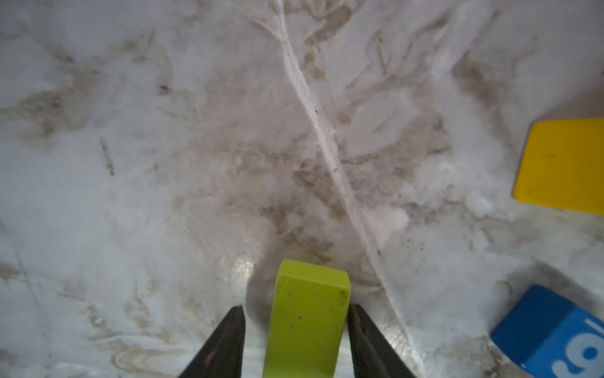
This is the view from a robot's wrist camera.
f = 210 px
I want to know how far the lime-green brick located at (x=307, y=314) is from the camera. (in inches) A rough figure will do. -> 3in.
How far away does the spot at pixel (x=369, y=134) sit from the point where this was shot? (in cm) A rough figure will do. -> 9cm.
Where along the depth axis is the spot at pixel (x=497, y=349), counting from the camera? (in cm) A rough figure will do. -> 10cm.
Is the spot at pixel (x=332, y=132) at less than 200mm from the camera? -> Yes.
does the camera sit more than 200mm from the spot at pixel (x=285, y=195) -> No.
